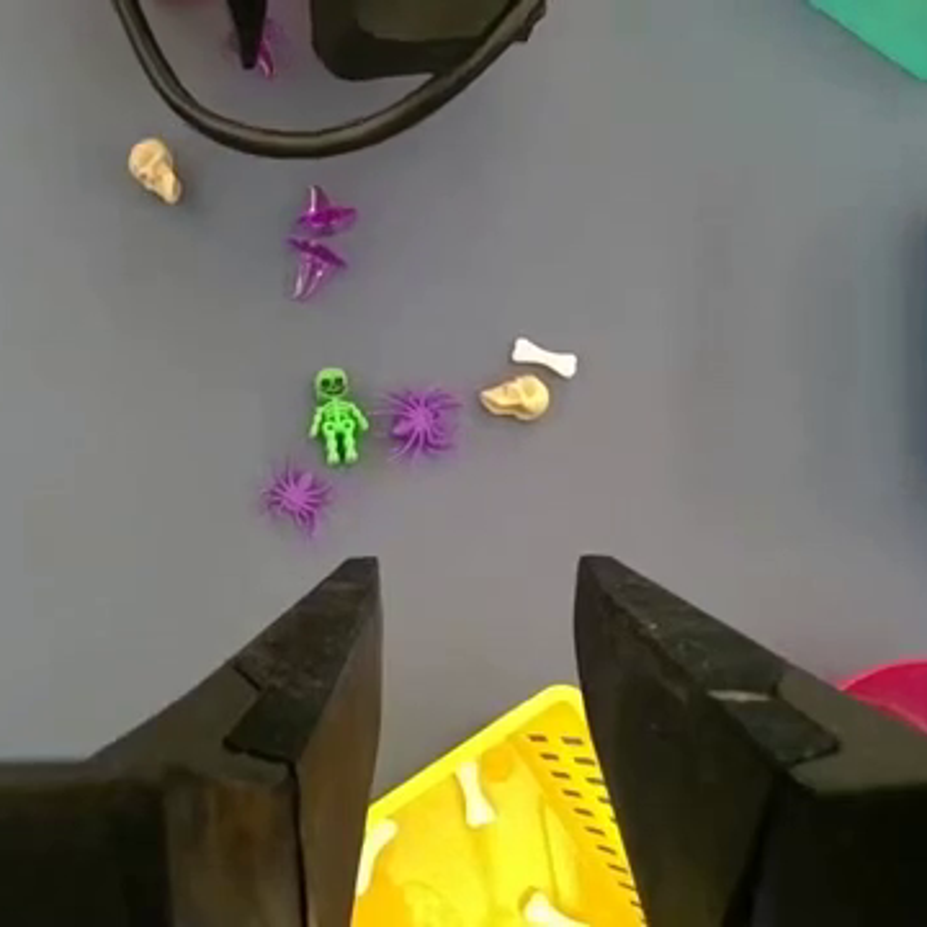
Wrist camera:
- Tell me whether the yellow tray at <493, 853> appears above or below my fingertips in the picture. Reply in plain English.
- In the picture, the yellow tray at <493, 853> is below the fingertips.
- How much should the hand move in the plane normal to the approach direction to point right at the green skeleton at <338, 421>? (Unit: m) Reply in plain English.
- The in-plane displacement from the gripper axis to the green skeleton at <338, 421> amounts to 0.035 m left and 0.037 m down.
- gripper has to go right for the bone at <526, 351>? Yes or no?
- yes
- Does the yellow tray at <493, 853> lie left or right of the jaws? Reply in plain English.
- Relative to the end effector, the yellow tray at <493, 853> falls on the right.
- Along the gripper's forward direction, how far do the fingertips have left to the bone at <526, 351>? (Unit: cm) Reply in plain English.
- Looking down the gripper's axis, the fingertips are behind the bone at <526, 351> by 21.9 cm.
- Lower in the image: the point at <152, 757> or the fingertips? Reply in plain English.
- In the image, the point at <152, 757> appears lower than the fingertips.
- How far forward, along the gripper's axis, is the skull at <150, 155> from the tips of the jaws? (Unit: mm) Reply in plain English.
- Along where the gripper points, the separation between its tips and the skull at <150, 155> is 232 mm.
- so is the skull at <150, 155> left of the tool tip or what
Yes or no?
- yes
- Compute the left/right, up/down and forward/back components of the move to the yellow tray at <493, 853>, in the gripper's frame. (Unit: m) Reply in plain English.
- Using the gripper's own axes, the move from the fingertips to the yellow tray at <493, 853> is 0.018 m right, 0.171 m down and 0.125 m forward.
